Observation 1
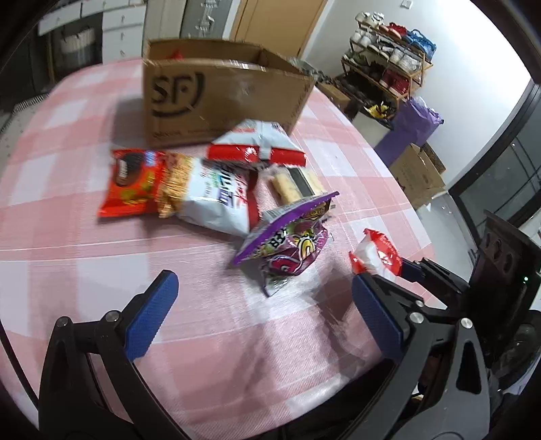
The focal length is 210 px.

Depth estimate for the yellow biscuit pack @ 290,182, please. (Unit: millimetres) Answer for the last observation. 271
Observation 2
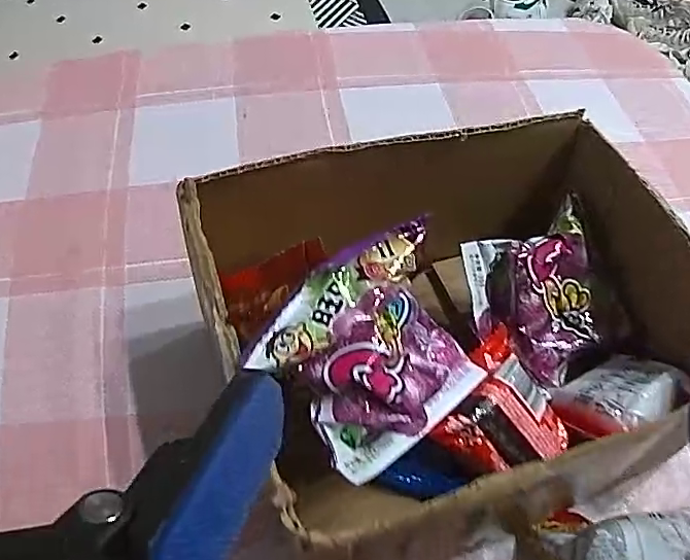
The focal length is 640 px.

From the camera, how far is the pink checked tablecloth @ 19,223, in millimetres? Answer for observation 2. 423
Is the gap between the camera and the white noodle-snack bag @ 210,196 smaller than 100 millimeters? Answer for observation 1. no
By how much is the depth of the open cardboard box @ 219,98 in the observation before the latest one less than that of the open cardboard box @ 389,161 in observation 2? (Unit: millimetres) 96
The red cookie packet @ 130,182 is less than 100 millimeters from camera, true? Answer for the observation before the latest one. no
